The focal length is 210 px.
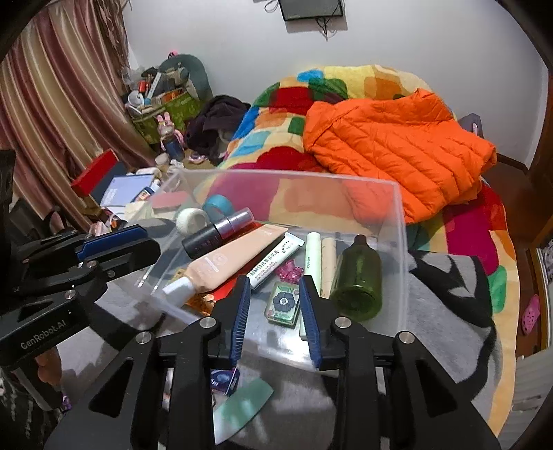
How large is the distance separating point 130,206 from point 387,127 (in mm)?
875

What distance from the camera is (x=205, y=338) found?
0.070 meters

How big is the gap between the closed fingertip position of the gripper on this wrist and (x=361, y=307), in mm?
66

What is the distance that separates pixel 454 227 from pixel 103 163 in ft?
4.544

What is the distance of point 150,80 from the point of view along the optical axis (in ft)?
4.293

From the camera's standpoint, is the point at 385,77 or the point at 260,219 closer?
the point at 260,219

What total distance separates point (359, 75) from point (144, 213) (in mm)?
783

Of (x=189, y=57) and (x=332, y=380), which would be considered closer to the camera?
(x=332, y=380)

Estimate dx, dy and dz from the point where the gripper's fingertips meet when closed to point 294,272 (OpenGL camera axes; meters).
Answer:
(0.021, -0.005, -0.075)

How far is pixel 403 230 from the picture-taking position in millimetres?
133

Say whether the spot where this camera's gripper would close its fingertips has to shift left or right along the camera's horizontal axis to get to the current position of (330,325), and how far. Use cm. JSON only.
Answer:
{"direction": "right", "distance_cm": 2.3}

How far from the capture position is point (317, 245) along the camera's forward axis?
20.9 centimetres

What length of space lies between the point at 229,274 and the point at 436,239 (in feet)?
1.311

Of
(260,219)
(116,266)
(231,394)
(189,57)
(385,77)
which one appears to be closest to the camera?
(116,266)

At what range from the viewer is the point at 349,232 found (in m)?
0.224

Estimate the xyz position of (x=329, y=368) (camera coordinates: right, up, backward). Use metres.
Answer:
(0.022, -0.053, -0.067)

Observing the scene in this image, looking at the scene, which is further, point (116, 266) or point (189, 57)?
point (189, 57)

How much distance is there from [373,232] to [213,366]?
0.664 ft

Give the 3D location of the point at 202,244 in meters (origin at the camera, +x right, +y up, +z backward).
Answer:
(-0.078, -0.017, -0.232)

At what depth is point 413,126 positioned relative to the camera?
1.279 feet

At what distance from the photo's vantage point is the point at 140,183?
2.519ft

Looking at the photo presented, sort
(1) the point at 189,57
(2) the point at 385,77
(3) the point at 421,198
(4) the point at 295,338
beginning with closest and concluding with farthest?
(4) the point at 295,338, (3) the point at 421,198, (2) the point at 385,77, (1) the point at 189,57

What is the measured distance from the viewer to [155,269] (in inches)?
9.25

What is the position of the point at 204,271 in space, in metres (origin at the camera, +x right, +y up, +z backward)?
(-0.060, -0.037, -0.181)

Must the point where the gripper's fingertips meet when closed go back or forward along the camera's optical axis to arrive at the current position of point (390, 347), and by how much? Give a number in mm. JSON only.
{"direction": "back", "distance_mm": 65}

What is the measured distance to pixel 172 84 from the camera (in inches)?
52.56

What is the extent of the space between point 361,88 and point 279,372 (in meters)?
0.807
